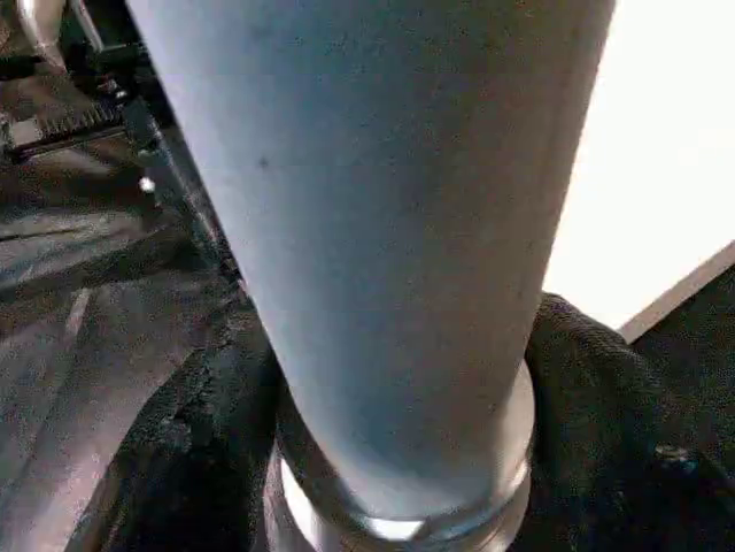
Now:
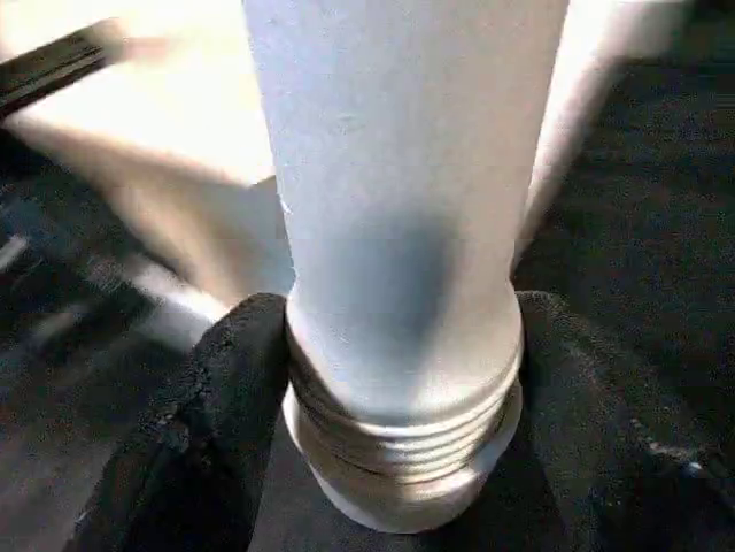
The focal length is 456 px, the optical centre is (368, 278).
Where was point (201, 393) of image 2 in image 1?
on the gripper
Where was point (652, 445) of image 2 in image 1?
on the gripper
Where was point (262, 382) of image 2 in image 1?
on the gripper
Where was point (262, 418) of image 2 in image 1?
on the gripper
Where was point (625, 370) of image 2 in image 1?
on the gripper
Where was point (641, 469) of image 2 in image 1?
on the gripper
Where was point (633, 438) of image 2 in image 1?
on the gripper
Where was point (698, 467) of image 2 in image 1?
on the gripper
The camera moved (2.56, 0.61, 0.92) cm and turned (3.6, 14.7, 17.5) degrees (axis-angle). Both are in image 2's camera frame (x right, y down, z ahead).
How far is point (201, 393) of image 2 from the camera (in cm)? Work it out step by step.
In image 1: it moves with the camera, so can't triangulate
Estimated depth ~ 6.8 cm
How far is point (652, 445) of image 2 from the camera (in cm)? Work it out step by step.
In image 1: it moves with the camera, so can't triangulate
Estimated depth ~ 5.9 cm
